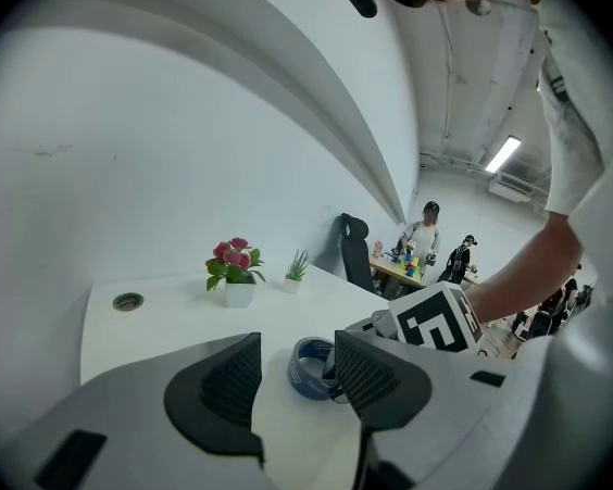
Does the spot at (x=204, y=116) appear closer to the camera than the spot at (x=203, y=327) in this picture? No.
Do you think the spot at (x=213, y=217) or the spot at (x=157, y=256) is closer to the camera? The spot at (x=157, y=256).
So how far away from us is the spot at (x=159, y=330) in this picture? 8.0 inches.
